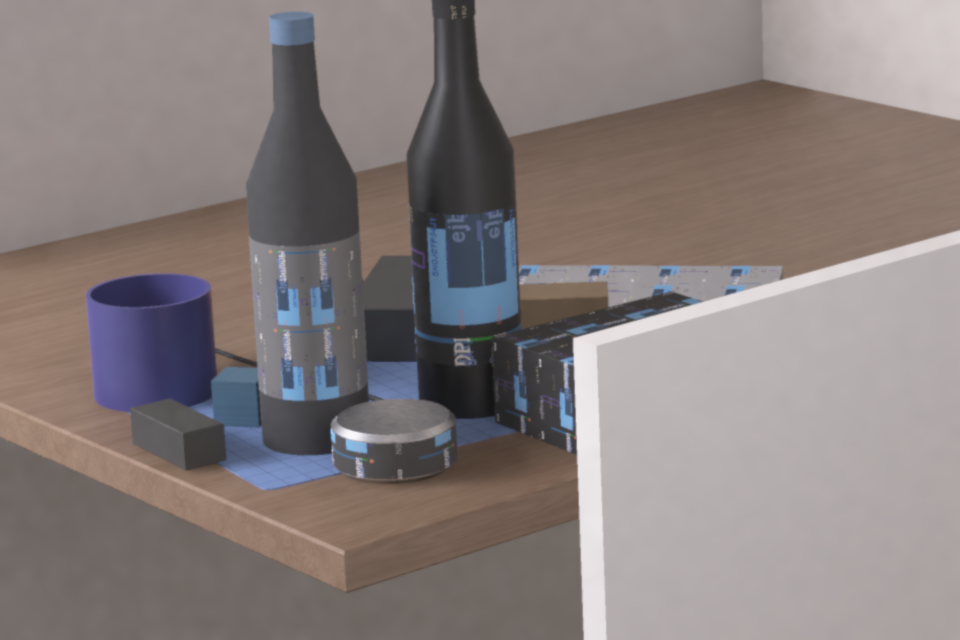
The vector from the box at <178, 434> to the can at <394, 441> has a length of 16cm.
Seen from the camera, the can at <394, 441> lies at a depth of 216cm.
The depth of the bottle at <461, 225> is 225cm.
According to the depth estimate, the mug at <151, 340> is 233cm from the camera.
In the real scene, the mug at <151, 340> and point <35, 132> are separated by 51cm, point to point.
